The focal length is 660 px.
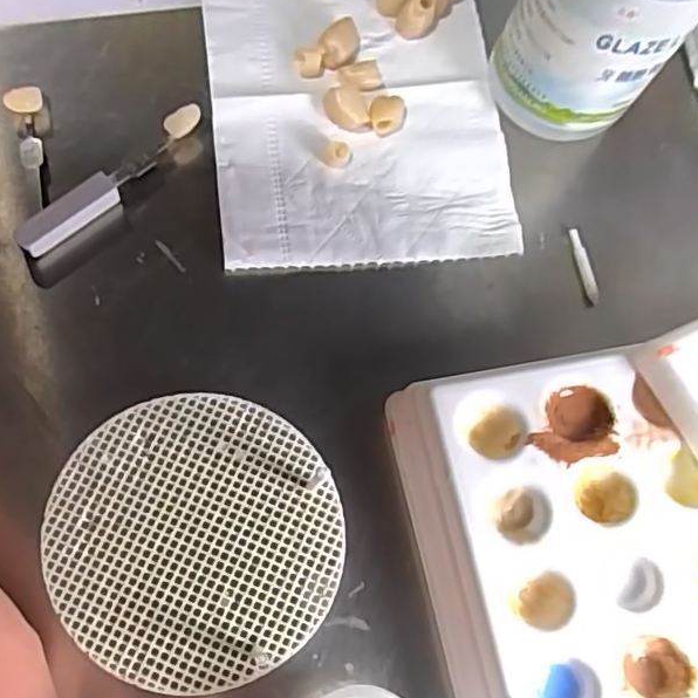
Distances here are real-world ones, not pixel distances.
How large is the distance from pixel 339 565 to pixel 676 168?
172mm

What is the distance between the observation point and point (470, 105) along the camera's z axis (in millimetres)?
239

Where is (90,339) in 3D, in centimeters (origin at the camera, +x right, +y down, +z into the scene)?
(-7.7, -0.1, 18.8)

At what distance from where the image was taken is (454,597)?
16.6 centimetres

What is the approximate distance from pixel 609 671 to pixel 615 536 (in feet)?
0.106

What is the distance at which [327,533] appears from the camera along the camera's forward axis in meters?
0.169

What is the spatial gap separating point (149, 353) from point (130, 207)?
49 millimetres

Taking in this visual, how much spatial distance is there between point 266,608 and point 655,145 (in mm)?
195

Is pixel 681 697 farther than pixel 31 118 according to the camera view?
No

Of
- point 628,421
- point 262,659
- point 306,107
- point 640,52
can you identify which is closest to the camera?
point 262,659

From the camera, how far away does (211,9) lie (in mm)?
239

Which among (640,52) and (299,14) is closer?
(640,52)

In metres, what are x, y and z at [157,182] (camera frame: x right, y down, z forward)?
(-0.062, -0.049, 0.211)

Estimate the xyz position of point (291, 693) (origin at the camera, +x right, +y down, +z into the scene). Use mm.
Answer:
(-15, 92, 160)

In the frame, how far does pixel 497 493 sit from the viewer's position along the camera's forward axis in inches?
6.72

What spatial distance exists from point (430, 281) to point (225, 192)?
69 mm

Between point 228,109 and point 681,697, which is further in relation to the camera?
point 228,109

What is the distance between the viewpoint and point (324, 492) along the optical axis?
6.79 inches

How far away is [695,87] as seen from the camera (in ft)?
0.844

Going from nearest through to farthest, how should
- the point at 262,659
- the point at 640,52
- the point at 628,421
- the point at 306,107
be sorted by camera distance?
the point at 262,659 → the point at 628,421 → the point at 640,52 → the point at 306,107

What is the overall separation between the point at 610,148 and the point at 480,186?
4.8 cm

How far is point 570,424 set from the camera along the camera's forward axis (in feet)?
0.597

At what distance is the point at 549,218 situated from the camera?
231 mm
